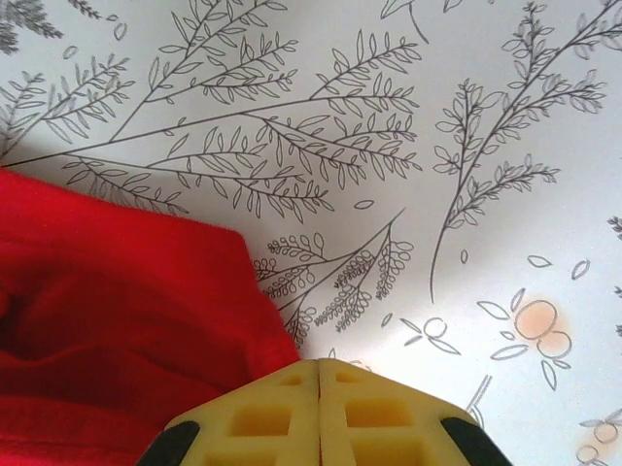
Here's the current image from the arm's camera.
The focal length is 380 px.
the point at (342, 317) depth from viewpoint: 118 millimeters.
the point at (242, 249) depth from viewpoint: 115 millimeters.
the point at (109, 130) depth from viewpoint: 115 millimeters.
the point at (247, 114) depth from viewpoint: 112 millimeters.
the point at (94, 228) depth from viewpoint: 112 millimeters.
